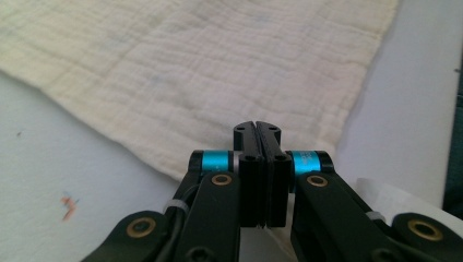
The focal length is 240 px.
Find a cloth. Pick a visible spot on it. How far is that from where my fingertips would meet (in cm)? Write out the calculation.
Where the fingertips would meet: pixel (251, 146), depth ≈ 11.4 cm
Cloth: pixel (166, 70), depth ≈ 14.6 cm
Forward = object depth − fingertip depth = 14.6 − 11.4 = 3.2 cm
Right of the fingertips ≈ -5.0 cm
Down from the fingertips ≈ -4.5 cm
Straight-line distance = √(forward² + right² + down²) = √(3.2² + (-5.0)² + (-4.5)²) = 7.4 cm
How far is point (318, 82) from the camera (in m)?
0.141
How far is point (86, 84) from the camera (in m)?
0.142
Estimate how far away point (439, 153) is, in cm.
12.0
